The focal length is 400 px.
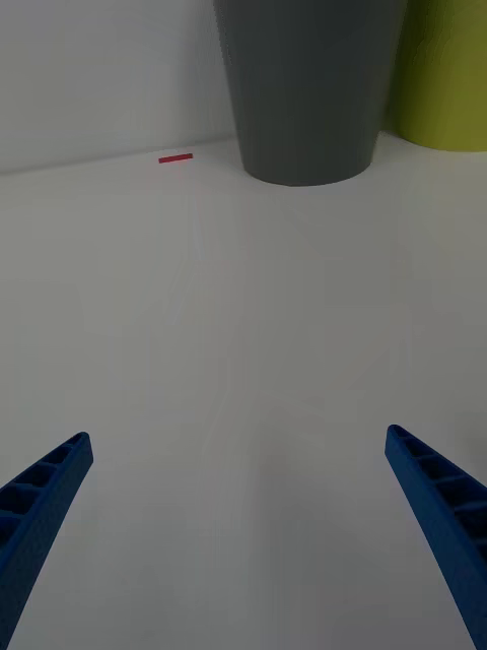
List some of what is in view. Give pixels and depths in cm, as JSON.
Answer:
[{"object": "gray bin", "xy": [309, 86], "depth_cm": 36.3}]

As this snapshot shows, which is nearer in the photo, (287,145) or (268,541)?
(268,541)

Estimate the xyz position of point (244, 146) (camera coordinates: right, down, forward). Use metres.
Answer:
(0.002, -0.204, 0.450)

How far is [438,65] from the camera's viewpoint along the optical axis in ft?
1.37

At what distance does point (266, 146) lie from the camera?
41.8 centimetres

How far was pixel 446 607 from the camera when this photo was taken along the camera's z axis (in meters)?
0.14

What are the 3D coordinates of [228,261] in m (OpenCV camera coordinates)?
(-0.011, -0.056, 0.342)

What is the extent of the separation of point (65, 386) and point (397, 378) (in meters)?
0.20

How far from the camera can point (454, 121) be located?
0.44 metres

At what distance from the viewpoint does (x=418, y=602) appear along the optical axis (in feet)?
0.47

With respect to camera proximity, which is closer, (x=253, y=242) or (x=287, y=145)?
(x=253, y=242)

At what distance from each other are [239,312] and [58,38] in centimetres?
42.1

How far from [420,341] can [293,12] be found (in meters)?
0.28

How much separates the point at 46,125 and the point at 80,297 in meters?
0.33

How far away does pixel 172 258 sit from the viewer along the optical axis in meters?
0.35

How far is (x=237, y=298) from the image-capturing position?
0.995 ft

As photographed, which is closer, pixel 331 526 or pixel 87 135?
pixel 331 526

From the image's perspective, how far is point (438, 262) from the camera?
311mm
